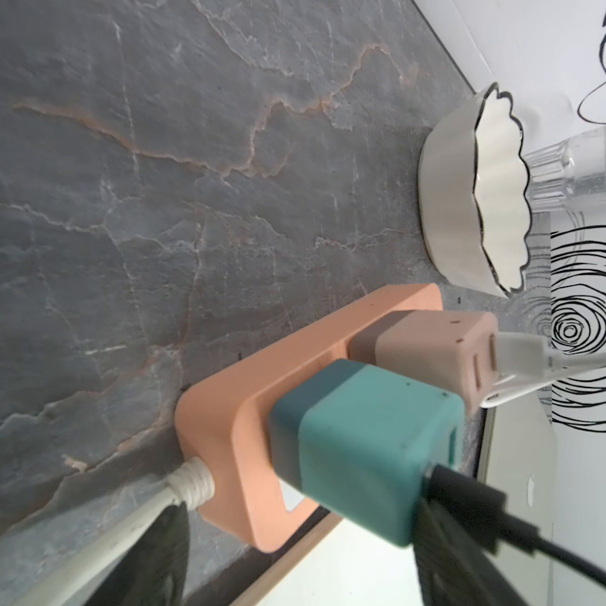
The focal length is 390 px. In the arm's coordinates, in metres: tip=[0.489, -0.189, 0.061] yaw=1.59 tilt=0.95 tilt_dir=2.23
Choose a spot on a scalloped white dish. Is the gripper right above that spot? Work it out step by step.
Scalloped white dish: pixel (473, 173)
Where the gripper would land: (220, 484)
Error right in the image ≈ 0.169 m
Error up in the image ≈ 0.128 m
Image right, in the arm's axes = (cos(yaw), sin(yaw)) = (cos(1.59), sin(1.59)) = (-0.019, 1.000)
Image up, in the arm's axes = (-sin(yaw), cos(yaw)) = (-1.000, -0.019)
Move = error right × image right + error up × image up = 0.169 × (-0.019, 1.000) + 0.128 × (-1.000, -0.019) = (-0.131, 0.167) m
Target = tip + move = (0.489, -0.189) + (-0.131, 0.167) = (0.358, -0.022) m
Length of the move = √((-0.131)² + 0.167²) = 0.212 m
Lined up (within 0.02 m)? 0.212 ≥ 0.02, so no
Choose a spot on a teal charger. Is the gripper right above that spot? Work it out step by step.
Teal charger: pixel (365, 425)
Where the gripper would land: (220, 484)
Error right in the image ≈ 0.017 m
Error up in the image ≈ 0.020 m
Image right, in the arm's axes = (cos(yaw), sin(yaw)) = (cos(1.59), sin(1.59)) = (-0.019, 1.000)
Image up, in the arm's axes = (-sin(yaw), cos(yaw)) = (-1.000, -0.019)
Move = error right × image right + error up × image up = 0.017 × (-0.019, 1.000) + 0.020 × (-1.000, -0.019) = (-0.020, 0.017) m
Target = tip + move = (0.489, -0.189) + (-0.020, 0.017) = (0.469, -0.172) m
Length of the move = √((-0.020)² + 0.017²) = 0.026 m
Lined up (within 0.02 m)? 0.026 ≥ 0.02, so no
